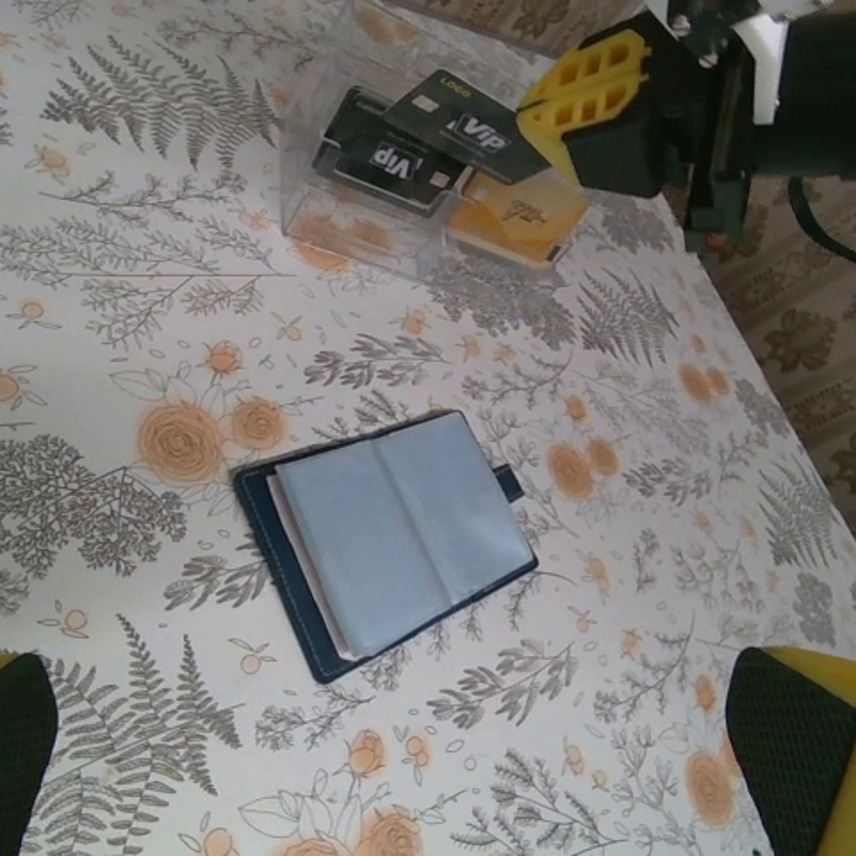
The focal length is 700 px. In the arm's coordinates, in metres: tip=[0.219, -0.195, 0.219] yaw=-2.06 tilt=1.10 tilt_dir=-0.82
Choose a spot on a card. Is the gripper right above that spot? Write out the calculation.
Card: at (473, 122)
Spot straight below the gripper: (80, 790)
Error right in the picture ≈ 0.103 m
Error up in the picture ≈ 0.293 m
Picture right, in the arm's axes = (cos(yaw), sin(yaw)) = (cos(-2.06), sin(-2.06)) = (-0.470, -0.883)
Picture up, in the arm's axes = (-sin(yaw), cos(yaw)) = (0.883, -0.470)
Move = error right · picture right + error up · picture up = 0.103 · (-0.470, -0.883) + 0.293 · (0.883, -0.470) = (0.210, -0.229) m
Target = tip + move = (0.219, -0.195) + (0.210, -0.229) = (0.429, -0.424) m
Length of the move = √(0.210² + (-0.229)²) = 0.311 m
Lined up (within 0.02 m)? 0.311 ≥ 0.02, so no
